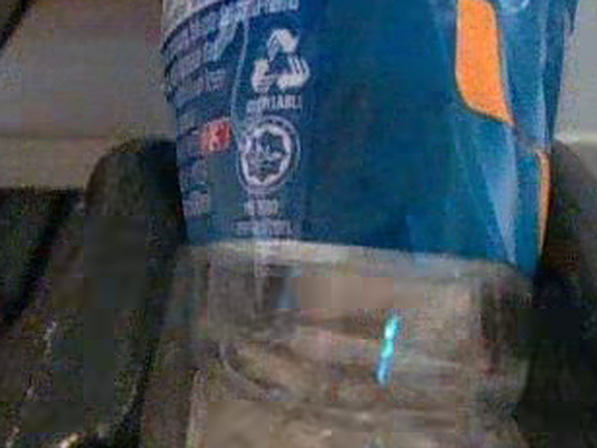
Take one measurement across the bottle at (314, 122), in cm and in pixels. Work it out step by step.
Actual size ~ 3.5 cm
Opposite edges: (177, 122), (553, 122)
Size in pixels = 553 - 177 = 376 px
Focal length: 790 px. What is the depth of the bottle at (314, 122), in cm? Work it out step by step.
Depth = focal length * actual size / size in pixels = 790 * 3.5 / 376 = 7.4 cm
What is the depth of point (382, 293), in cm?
6.6
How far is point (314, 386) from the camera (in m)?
0.068
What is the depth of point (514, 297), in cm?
6.9
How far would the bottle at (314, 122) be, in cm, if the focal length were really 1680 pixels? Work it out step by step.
Depth = focal length * actual size / size in pixels = 1680 * 3.5 / 376 = 15.6 cm
